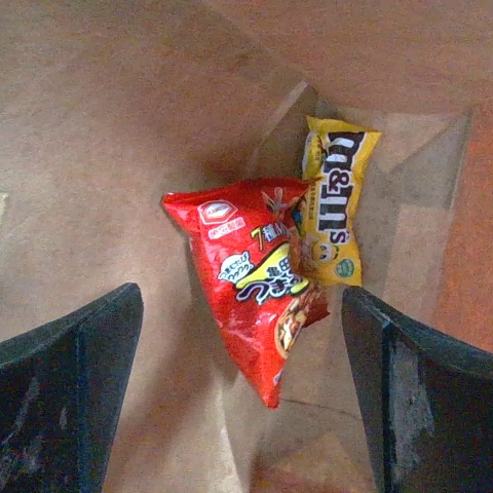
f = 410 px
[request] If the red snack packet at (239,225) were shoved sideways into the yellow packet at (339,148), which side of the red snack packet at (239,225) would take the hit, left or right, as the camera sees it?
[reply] right
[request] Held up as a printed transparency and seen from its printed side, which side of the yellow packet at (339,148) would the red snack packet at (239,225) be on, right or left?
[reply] left
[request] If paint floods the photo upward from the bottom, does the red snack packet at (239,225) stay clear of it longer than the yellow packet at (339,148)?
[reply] no
